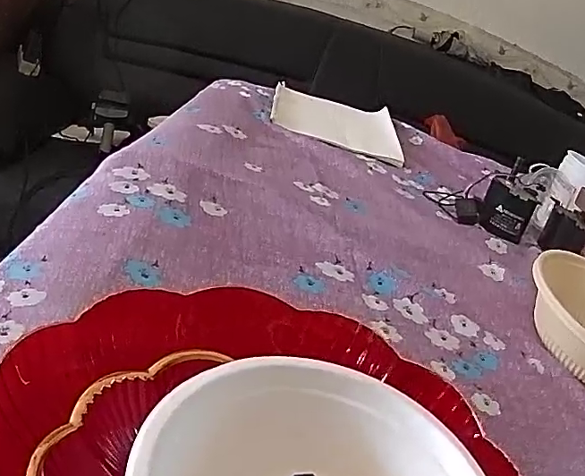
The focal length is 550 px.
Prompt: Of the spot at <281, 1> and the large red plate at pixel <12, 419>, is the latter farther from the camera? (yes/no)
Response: No.

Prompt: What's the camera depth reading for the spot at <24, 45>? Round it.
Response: 149cm.

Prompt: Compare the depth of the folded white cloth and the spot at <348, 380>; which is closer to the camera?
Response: The spot at <348, 380>.

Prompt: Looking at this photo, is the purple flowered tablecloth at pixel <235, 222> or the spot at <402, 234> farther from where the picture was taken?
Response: The spot at <402, 234>.

